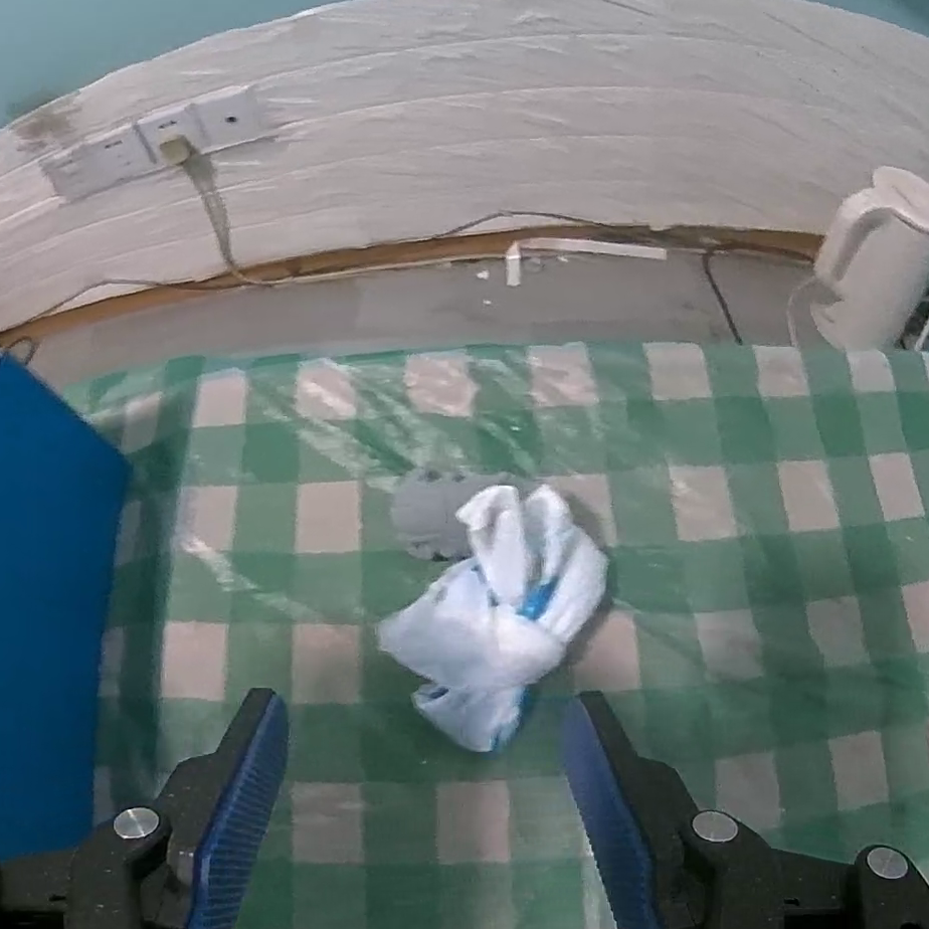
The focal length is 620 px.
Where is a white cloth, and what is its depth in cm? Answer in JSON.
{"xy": [497, 622], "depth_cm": 23.3}
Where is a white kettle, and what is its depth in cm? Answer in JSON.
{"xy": [888, 237], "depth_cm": 49.4}
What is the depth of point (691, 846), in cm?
7.1
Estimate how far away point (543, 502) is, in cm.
24.0
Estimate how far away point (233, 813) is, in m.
0.084
